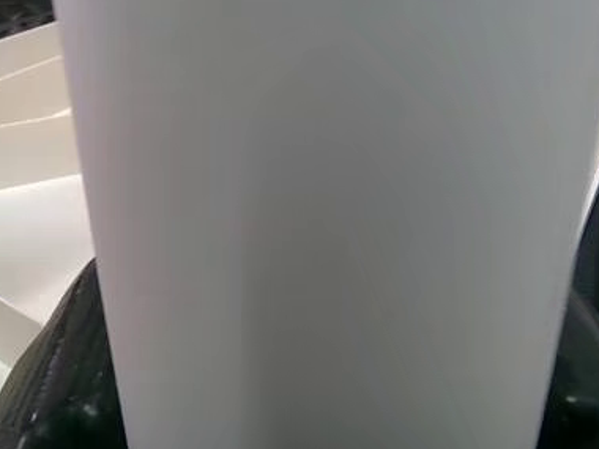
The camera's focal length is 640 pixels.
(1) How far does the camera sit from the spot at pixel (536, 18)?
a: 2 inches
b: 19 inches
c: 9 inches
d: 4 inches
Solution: a
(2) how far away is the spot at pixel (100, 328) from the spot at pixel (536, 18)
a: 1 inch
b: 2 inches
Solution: b
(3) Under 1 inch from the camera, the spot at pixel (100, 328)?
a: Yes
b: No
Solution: b
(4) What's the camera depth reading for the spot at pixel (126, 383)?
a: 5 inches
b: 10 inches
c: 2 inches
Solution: c
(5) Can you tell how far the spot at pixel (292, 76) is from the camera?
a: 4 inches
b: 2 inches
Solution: b
